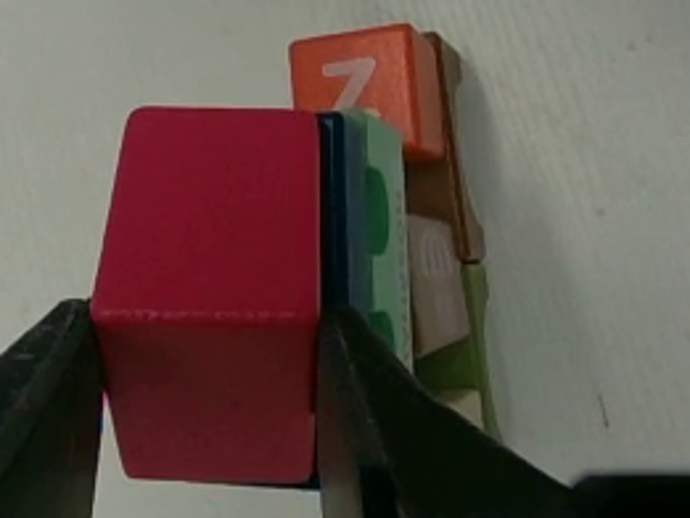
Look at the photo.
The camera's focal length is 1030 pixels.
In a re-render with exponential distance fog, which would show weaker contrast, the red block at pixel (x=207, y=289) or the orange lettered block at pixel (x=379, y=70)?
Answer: the orange lettered block
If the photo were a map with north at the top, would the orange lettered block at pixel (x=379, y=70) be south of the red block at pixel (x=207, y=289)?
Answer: no
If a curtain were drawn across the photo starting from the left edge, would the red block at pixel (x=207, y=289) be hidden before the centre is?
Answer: yes
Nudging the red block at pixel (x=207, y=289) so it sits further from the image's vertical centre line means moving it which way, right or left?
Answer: left
